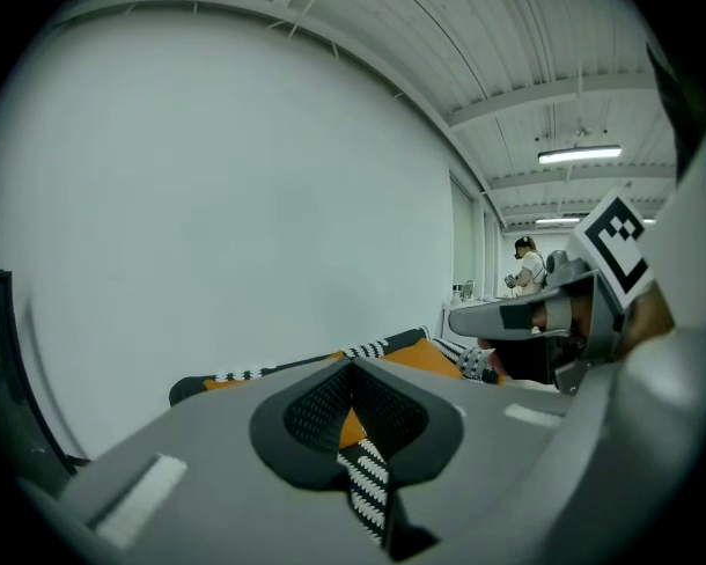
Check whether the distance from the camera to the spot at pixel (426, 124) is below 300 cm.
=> yes
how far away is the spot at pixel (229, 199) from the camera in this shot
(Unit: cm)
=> 56.1 cm
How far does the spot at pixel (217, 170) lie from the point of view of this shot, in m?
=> 0.512 m
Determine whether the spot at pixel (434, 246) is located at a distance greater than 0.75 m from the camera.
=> yes
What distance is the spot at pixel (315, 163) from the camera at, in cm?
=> 76.3 cm
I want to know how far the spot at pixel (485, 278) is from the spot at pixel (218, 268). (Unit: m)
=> 4.499 m
